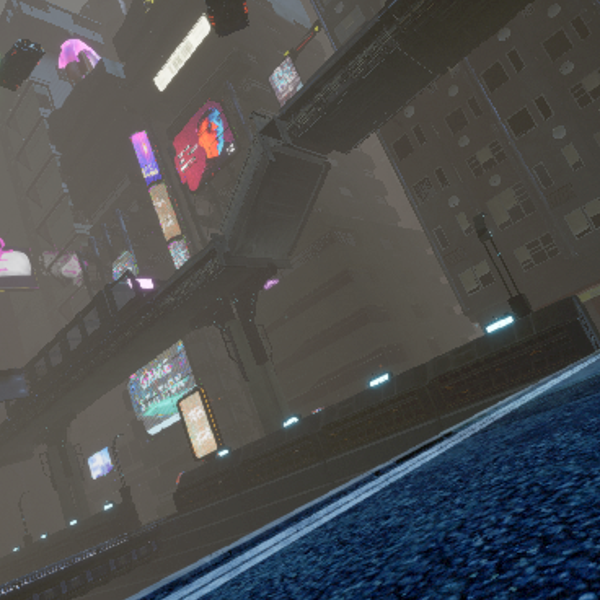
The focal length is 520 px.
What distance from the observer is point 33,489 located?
243 ft

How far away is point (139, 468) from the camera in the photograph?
57970 mm

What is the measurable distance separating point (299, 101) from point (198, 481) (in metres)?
20.7

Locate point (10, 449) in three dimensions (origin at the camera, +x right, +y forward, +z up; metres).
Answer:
(-27.83, 49.70, -14.42)

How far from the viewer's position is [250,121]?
129 feet

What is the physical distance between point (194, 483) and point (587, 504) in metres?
30.2

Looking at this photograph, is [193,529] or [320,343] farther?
[320,343]

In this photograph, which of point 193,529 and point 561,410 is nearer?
point 561,410

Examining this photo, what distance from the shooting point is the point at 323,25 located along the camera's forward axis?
33751 mm

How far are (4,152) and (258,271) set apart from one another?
6549 cm

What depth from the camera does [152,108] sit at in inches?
1913

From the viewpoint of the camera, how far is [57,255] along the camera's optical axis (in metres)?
68.2

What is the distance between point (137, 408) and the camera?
1963 inches

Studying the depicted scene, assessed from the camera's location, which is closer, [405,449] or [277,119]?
[405,449]

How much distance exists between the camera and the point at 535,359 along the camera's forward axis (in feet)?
58.1

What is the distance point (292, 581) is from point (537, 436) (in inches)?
80.7

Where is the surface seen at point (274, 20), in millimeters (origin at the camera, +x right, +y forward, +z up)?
(-2433, 50287, 26343)

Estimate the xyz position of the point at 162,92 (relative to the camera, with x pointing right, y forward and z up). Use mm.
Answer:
(-12003, 45964, 17949)

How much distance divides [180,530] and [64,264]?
4909cm

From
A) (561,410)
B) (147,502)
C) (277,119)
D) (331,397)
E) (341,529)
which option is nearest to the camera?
(341,529)

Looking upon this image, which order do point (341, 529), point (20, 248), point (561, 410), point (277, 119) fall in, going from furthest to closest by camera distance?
1. point (20, 248)
2. point (277, 119)
3. point (561, 410)
4. point (341, 529)

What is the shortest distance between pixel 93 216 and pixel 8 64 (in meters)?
22.0

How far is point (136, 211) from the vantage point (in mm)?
51760
